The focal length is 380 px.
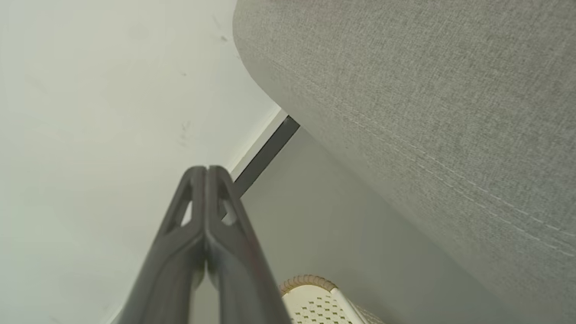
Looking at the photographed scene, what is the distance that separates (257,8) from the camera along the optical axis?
427 millimetres

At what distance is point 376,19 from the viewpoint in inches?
10.61

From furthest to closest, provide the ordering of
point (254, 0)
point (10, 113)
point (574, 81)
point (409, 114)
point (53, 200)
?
point (53, 200)
point (10, 113)
point (254, 0)
point (409, 114)
point (574, 81)

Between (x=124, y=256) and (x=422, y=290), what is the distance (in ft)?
2.027

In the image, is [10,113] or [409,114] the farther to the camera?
[10,113]

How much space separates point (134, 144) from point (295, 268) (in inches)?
14.80

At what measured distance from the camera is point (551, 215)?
0.180 meters

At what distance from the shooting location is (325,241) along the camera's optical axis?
2.143ft

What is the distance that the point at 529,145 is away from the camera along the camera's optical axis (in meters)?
0.185

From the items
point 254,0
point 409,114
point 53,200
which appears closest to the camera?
point 409,114

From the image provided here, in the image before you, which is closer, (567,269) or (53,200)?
(567,269)

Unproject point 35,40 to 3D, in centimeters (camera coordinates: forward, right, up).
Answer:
(53.3, -39.6, 19.4)

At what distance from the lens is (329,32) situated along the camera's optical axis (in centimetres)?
30.6

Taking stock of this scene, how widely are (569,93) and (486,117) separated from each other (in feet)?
0.112

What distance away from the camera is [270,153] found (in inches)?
31.64

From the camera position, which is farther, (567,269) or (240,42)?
(240,42)

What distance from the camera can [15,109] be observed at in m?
0.570

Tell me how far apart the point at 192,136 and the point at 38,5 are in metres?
0.338

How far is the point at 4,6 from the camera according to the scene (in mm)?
495

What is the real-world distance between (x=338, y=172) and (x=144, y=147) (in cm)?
36.7

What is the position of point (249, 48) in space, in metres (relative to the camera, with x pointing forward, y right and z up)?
(0.449, -0.046, 0.136)

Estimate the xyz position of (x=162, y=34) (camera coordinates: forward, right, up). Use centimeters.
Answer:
(60.4, -20.8, 21.4)

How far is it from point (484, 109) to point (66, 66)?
0.603m
